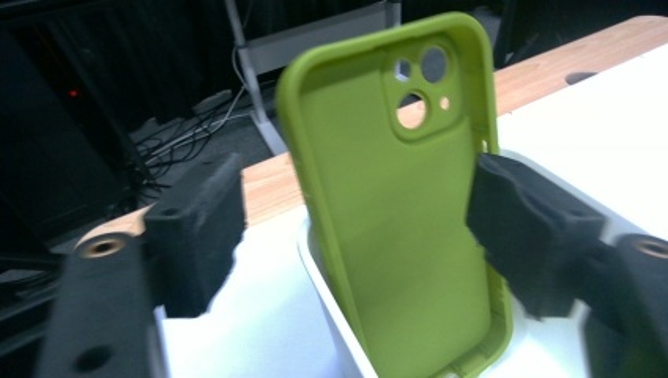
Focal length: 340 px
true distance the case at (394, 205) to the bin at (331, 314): 5 centimetres
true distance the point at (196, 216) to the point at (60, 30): 121 centimetres
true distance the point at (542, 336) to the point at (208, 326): 18 centimetres
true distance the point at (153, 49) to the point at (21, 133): 79 centimetres
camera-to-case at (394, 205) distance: 13 centimetres
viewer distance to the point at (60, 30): 94 centimetres
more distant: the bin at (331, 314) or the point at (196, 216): the bin at (331, 314)
